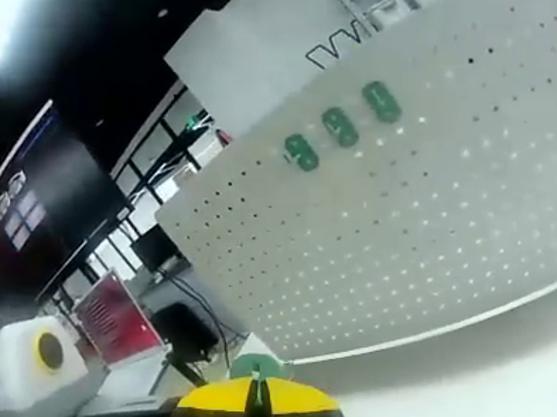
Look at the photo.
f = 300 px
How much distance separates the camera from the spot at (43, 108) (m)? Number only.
0.514

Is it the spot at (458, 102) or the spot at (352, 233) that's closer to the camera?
spot at (458, 102)

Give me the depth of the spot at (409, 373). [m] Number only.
0.337

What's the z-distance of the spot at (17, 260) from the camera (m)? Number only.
0.552

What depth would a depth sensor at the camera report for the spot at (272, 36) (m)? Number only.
2.496

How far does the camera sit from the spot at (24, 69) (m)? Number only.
1.474

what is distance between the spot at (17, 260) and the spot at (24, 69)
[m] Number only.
1.964

